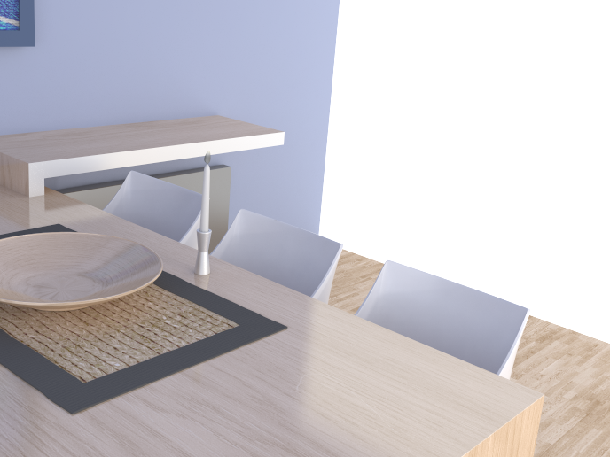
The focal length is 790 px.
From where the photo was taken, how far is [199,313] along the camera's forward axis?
1.93m

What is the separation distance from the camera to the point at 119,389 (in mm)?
1560

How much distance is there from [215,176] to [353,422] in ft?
8.38

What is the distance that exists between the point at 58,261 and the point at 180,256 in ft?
1.18

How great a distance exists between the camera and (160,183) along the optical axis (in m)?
2.90

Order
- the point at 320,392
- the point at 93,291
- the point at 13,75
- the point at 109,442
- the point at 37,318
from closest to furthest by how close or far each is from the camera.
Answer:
the point at 109,442 → the point at 320,392 → the point at 37,318 → the point at 93,291 → the point at 13,75

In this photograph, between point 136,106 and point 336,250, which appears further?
point 136,106

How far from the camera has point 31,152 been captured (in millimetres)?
2870

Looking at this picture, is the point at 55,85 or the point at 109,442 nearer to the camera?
the point at 109,442

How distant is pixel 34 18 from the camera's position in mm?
3003

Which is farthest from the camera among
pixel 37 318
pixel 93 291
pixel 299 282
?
pixel 299 282

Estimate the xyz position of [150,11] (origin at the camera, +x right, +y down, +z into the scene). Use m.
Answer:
(-0.69, -0.97, 3.48)

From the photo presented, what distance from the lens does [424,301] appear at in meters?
2.18

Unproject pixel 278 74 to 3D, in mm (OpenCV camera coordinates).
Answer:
(-140, -825, 4198)

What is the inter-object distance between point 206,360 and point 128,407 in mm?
243

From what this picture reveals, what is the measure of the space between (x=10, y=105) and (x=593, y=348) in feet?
9.07

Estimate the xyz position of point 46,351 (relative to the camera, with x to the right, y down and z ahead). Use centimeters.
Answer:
(-55, 26, 169)

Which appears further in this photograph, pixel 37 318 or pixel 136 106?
pixel 136 106

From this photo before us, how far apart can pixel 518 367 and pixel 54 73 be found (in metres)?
2.31

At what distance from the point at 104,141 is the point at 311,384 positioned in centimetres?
184

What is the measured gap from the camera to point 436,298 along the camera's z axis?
2162mm

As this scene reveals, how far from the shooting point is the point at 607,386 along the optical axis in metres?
3.30

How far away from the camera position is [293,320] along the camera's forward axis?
6.38ft
